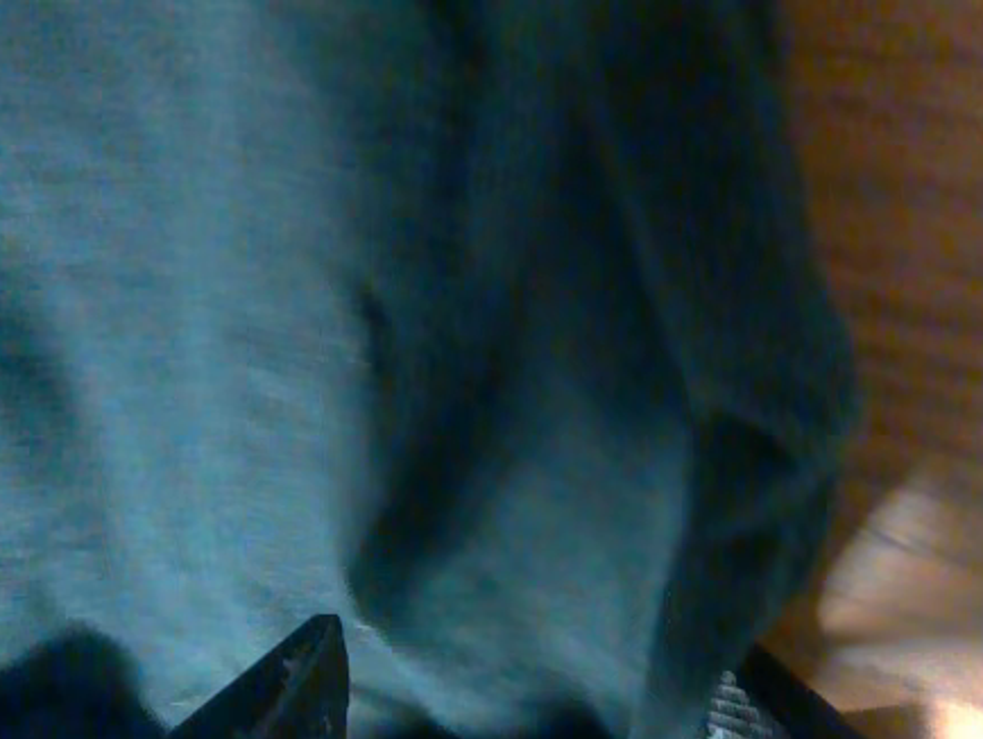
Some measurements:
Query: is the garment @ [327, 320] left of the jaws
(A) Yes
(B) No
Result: A
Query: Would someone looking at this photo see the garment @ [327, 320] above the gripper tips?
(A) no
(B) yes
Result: B
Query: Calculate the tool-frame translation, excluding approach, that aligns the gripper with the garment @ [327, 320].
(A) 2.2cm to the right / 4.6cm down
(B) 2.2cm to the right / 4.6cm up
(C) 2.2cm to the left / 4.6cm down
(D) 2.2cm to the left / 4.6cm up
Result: D
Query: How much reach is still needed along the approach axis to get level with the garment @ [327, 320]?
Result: 0.6cm
